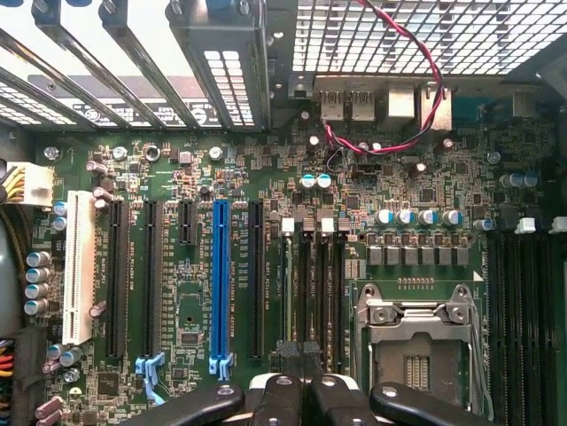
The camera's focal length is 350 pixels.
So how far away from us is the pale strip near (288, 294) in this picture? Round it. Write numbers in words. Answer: eighteen centimetres
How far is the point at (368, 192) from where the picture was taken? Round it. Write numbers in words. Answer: twenty-one centimetres
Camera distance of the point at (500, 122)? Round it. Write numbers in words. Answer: twenty centimetres
